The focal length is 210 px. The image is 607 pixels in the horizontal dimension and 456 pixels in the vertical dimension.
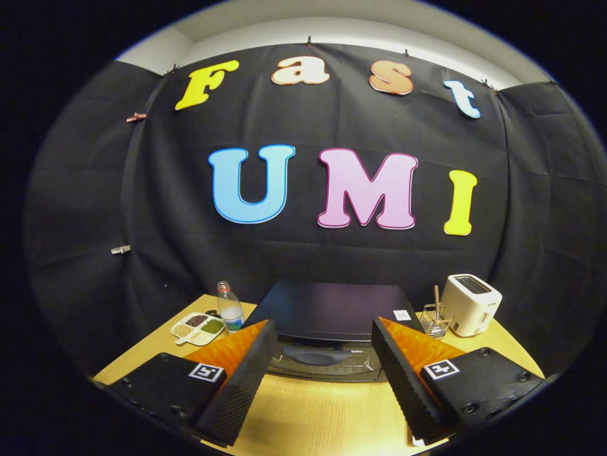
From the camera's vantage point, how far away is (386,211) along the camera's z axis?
2.315ft

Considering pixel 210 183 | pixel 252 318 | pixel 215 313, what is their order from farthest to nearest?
1. pixel 210 183
2. pixel 215 313
3. pixel 252 318

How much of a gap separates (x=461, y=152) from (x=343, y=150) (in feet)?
1.743

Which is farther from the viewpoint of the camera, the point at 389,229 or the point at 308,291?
the point at 389,229

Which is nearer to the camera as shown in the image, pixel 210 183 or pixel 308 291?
pixel 308 291

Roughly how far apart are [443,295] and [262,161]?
2.822 ft

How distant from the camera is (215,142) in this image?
27.95 inches

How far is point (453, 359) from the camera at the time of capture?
0.180ft

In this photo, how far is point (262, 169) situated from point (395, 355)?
735mm

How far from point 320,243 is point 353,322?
1.384 feet

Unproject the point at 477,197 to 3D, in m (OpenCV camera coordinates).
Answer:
(0.751, -0.167, 0.659)

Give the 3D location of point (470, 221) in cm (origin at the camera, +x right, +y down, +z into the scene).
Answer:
(71.0, -4.2, 68.1)

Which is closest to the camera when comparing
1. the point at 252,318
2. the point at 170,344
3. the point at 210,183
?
the point at 252,318

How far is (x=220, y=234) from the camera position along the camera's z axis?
761mm

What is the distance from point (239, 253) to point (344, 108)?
2.458 feet

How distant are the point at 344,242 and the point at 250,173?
444 mm

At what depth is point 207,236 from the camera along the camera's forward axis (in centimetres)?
76.3

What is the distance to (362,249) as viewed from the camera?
72.9cm

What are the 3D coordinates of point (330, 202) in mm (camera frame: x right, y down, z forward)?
(93, -101, 715)

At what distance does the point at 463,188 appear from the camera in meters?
0.662

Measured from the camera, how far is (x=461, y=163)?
645 mm

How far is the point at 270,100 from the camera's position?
0.672m

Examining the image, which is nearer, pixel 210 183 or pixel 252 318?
pixel 252 318
